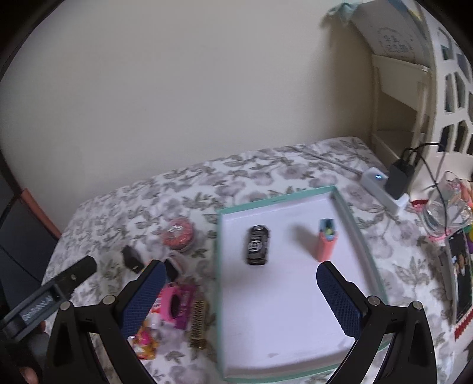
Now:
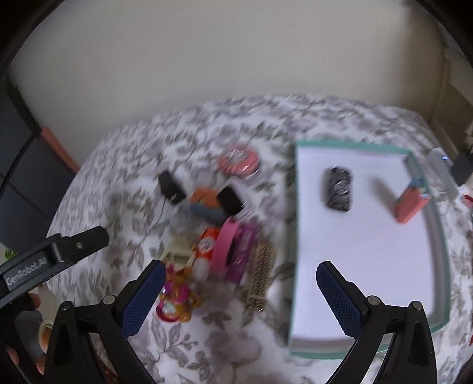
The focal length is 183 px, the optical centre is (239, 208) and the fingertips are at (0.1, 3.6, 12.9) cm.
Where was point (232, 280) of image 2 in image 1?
[179, 327]
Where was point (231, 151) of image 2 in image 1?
[172, 226]
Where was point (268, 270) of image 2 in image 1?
[203, 318]
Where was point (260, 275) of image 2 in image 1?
[196, 322]
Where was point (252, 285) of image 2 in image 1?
[192, 330]
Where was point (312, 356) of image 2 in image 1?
[244, 380]
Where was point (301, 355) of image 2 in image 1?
[236, 380]
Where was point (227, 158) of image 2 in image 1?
[170, 233]
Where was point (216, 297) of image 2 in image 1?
[172, 340]
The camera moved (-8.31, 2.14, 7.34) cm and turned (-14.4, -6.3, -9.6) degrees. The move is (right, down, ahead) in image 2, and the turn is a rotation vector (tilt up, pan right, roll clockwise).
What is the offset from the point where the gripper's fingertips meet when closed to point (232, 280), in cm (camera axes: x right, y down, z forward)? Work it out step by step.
Same point in image 1: (179, 327)
Lens distortion: too large to triangulate
Depth by eye ≈ 20.7 cm
Right of the camera ≈ -0.9 cm
Down from the camera ≈ 8.6 cm
From the fingertips = (right, down, depth) - fingertips = (-0.9, 8.6, 20.7) - (0.1, 3.6, 12.9) = (-1.0, 5.0, 7.8) cm
Between the fingers? no
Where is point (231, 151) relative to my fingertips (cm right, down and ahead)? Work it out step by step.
Same point in image 1: (172, 226)
Lens distortion: too large to triangulate
Depth by eye ≈ 29.6 cm
Right of the camera ≈ -1.4 cm
Down from the camera ≈ -9.6 cm
From the fingertips = (right, down, depth) - fingertips = (-1.4, -9.6, 29.6) - (0.1, 3.6, 12.9) = (-1.5, -13.2, 16.7) cm
Between the fingers? no
